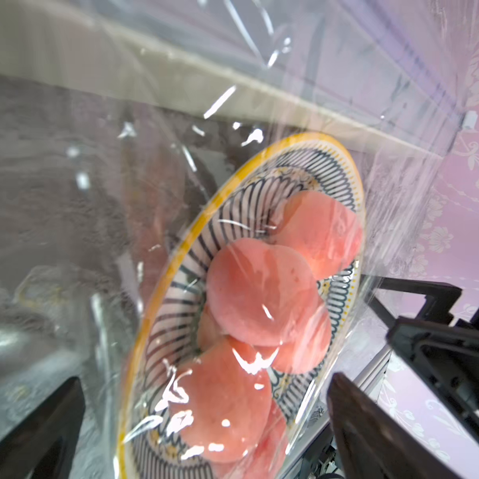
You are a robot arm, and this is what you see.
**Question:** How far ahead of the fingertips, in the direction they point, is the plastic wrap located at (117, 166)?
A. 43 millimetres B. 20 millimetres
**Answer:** A.

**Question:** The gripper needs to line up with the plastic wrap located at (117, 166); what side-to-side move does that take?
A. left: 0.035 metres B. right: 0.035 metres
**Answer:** A.

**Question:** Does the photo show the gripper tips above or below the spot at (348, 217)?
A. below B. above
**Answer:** A.

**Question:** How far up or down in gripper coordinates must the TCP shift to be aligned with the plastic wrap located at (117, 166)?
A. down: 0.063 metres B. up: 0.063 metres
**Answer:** B.

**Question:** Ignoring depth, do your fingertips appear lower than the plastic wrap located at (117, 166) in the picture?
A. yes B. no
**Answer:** A.

